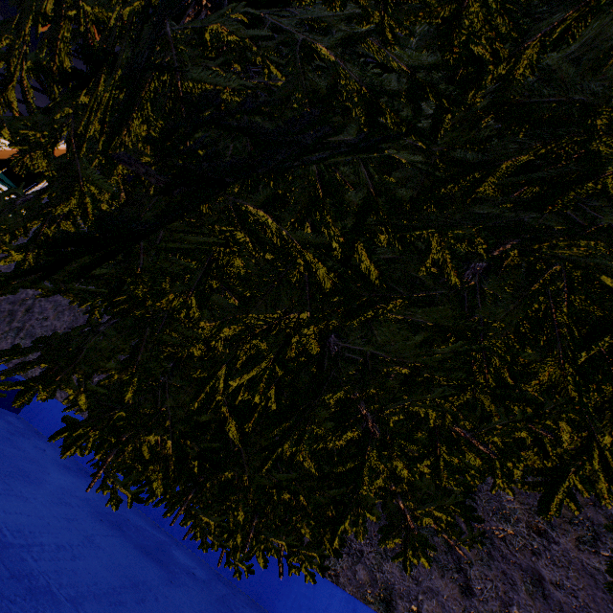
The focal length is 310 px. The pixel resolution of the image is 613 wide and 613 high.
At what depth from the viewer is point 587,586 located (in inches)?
110

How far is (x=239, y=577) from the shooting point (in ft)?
8.57

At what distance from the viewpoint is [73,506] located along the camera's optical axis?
3.07m

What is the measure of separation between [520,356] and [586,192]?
29.3 inches

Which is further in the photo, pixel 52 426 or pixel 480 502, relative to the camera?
pixel 52 426

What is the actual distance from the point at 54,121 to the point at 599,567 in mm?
5309

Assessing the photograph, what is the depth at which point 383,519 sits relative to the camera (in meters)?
3.44

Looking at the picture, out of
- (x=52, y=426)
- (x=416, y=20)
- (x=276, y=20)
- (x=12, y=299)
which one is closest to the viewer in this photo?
(x=416, y=20)

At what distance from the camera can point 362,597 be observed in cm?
309

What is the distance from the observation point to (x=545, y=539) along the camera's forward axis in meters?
3.04

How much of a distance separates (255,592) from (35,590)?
2.34 m

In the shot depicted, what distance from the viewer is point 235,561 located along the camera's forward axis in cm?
269

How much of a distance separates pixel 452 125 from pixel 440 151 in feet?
0.59

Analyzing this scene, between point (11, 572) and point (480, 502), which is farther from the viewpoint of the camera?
point (480, 502)

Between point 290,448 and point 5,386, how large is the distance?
137 centimetres

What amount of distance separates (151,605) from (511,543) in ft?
10.8

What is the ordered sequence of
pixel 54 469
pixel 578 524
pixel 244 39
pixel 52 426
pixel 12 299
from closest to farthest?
1. pixel 244 39
2. pixel 578 524
3. pixel 54 469
4. pixel 52 426
5. pixel 12 299

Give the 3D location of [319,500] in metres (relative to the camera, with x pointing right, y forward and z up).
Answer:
(0.08, 1.84, -1.16)

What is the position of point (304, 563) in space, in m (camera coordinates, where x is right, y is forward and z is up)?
(-0.01, 1.72, -1.44)

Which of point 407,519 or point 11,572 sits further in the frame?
point 11,572

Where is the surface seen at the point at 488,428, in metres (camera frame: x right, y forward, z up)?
(0.67, 1.13, -0.45)

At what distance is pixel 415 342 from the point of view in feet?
4.32

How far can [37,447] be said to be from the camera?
4297 mm
